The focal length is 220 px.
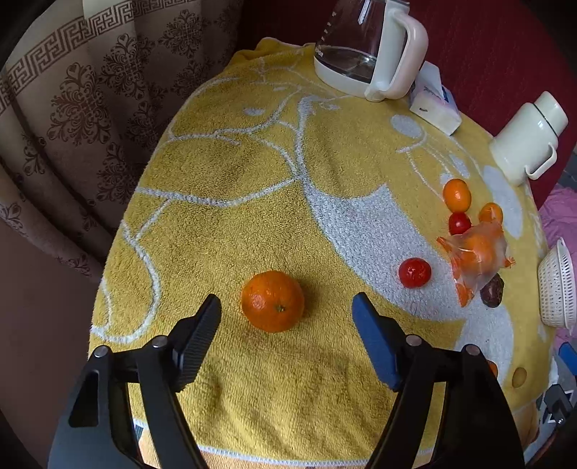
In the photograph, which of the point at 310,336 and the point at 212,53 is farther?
the point at 212,53

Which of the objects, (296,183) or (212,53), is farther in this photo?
(212,53)

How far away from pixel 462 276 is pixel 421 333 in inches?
2.98

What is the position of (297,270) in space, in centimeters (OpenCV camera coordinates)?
(0.9, 2.4, 16.6)

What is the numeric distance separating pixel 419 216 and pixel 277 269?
0.156m

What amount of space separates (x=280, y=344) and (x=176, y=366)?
9.0 centimetres

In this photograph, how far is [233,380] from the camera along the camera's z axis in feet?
0.406

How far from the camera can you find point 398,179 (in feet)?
0.704

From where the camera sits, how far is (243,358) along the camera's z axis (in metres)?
0.130

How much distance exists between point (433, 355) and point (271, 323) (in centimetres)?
9.1

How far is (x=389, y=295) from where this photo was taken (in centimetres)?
16.5

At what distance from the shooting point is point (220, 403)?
0.376 feet

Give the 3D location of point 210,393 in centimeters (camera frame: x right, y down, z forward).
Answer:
(-5.0, 10.3, 11.5)

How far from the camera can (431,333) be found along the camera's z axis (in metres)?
0.153

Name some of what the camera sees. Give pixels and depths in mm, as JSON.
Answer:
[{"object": "orange", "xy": [272, 301], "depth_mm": 123}]

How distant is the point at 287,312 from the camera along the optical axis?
0.125 meters

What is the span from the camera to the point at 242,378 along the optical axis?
0.125 m

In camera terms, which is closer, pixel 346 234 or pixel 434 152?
pixel 346 234
